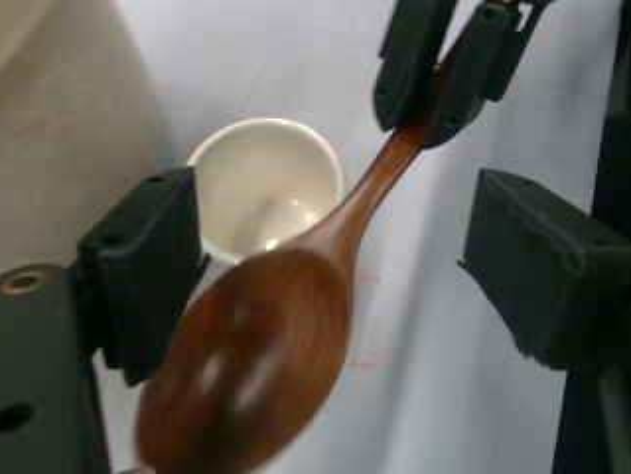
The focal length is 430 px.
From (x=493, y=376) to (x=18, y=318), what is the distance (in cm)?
18.6

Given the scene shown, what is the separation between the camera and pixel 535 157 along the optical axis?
0.761 ft

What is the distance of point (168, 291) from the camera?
8.8cm

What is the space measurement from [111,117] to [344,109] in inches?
5.13

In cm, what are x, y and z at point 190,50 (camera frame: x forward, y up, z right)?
(27.5, 12.2, -8.2)

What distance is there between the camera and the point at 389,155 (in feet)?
0.432

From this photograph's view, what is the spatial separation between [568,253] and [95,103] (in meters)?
0.164

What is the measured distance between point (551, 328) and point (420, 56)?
0.275 feet

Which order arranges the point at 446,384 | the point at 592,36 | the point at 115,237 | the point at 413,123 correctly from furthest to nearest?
the point at 592,36
the point at 446,384
the point at 413,123
the point at 115,237

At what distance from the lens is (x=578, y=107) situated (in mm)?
243

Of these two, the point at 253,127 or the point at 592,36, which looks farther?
the point at 592,36

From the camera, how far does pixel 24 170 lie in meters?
0.144

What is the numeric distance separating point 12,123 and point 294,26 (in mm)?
197

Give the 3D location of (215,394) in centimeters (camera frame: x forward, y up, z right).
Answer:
(9.7, -3.6, -2.3)

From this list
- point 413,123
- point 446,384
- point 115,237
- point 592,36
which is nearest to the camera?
point 115,237

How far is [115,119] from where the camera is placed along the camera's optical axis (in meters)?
0.174

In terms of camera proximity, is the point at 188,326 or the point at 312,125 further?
the point at 312,125

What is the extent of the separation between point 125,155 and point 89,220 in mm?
33

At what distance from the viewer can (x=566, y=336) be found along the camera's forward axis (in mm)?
82

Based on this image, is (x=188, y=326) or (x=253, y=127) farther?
(x=253, y=127)

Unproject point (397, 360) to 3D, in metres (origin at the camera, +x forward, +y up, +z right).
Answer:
(0.197, -0.057, 0.037)

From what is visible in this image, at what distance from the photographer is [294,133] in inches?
6.60

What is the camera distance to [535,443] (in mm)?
181
